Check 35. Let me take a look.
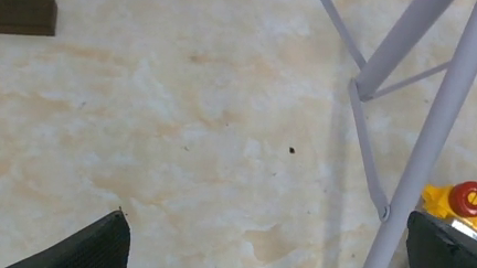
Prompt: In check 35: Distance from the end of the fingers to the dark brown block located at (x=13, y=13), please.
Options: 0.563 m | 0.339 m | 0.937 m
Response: 0.339 m

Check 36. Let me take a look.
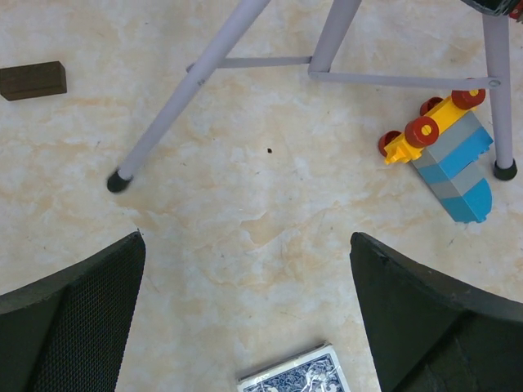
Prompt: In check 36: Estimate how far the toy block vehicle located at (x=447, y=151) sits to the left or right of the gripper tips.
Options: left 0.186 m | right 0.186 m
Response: right 0.186 m

